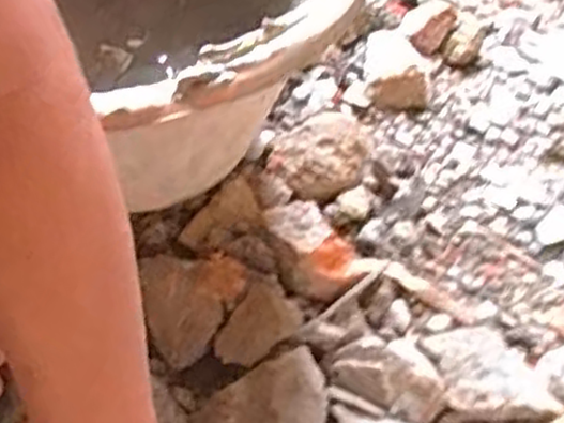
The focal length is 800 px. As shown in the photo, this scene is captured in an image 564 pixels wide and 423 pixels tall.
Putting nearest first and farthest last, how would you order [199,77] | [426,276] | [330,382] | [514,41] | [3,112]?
[3,112]
[199,77]
[330,382]
[426,276]
[514,41]

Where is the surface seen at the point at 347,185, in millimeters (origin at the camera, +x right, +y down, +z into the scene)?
(46, -19, 599)

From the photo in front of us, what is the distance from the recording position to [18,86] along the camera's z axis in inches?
10.02

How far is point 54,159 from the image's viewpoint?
0.874 ft

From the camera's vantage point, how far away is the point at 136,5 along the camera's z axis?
23.88 inches

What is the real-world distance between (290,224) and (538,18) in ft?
1.021

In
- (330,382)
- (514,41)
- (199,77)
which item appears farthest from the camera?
(514,41)

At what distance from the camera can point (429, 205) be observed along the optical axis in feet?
2.009

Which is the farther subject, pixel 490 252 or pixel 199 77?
pixel 490 252

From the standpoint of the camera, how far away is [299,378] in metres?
0.516

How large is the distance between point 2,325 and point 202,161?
22.6 cm

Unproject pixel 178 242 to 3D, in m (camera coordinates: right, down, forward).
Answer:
(-0.074, 0.022, 0.562)

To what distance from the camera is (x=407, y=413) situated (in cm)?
53.1

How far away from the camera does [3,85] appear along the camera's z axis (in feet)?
0.824

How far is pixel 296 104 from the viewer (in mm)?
643

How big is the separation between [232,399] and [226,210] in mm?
133

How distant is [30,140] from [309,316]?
322mm

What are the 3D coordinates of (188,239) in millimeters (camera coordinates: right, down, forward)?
(-66, 20, 561)

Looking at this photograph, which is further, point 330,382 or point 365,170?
point 365,170

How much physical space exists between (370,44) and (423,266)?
195 mm

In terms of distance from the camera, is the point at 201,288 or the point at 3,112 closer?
the point at 3,112

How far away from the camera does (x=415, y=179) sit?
611 mm

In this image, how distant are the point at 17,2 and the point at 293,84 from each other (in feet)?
1.361
